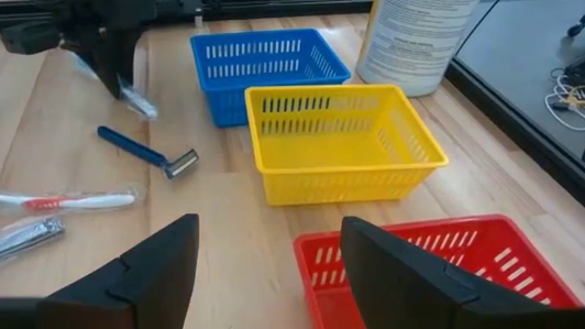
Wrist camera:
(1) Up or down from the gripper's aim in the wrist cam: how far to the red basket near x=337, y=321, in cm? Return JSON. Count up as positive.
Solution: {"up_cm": -12.7}
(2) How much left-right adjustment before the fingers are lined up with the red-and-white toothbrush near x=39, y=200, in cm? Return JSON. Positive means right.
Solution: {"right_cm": -18.5}
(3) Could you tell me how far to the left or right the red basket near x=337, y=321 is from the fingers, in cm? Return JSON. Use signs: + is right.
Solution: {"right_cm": 5.3}
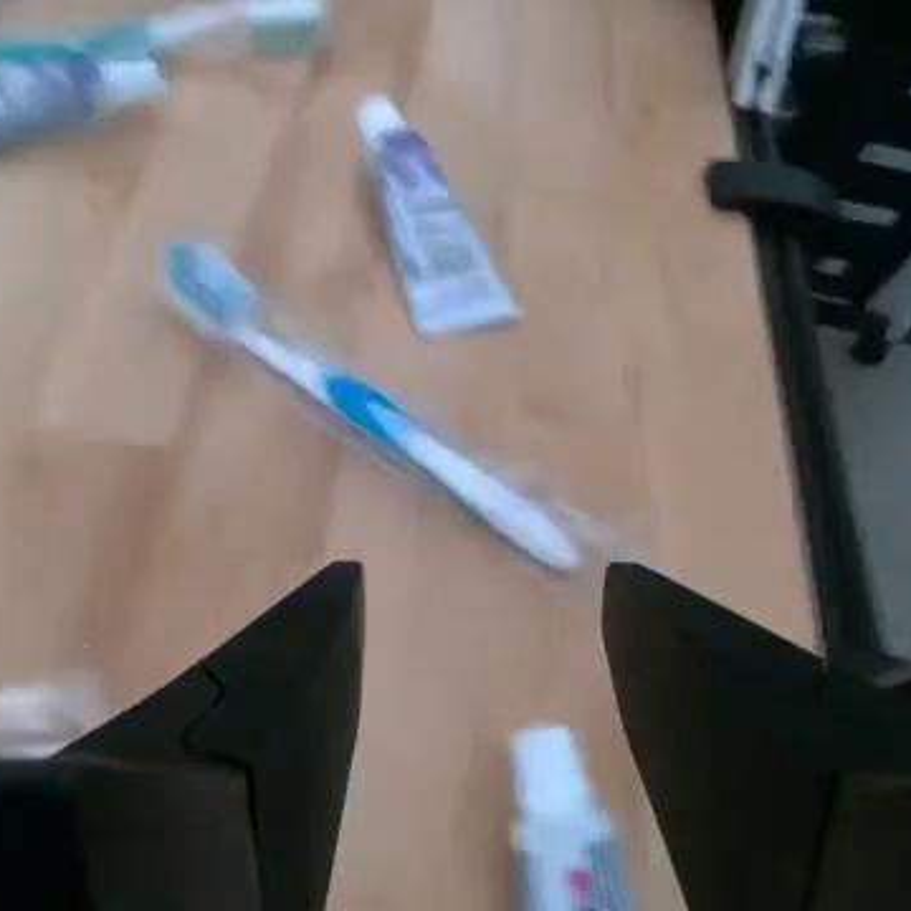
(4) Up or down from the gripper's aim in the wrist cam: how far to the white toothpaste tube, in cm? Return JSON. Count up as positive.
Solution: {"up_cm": -8.6}
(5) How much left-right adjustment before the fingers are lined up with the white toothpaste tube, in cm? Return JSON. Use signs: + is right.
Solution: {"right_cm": 2.3}
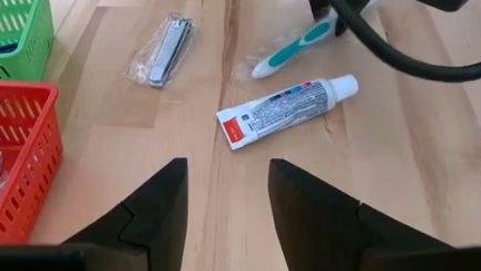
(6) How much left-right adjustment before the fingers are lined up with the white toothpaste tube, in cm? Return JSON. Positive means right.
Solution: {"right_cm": 5.2}
